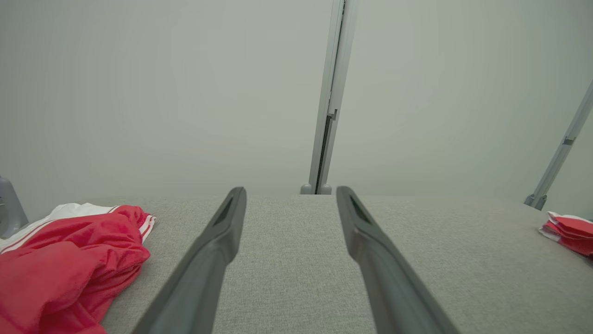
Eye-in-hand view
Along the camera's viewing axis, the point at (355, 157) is 79 cm out.
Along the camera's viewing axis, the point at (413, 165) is 83 cm out.
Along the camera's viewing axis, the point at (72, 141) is 61 cm out.
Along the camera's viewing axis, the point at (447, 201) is 52 cm out.
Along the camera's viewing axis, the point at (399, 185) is 86 cm out.
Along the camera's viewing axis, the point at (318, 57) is 64 cm out.
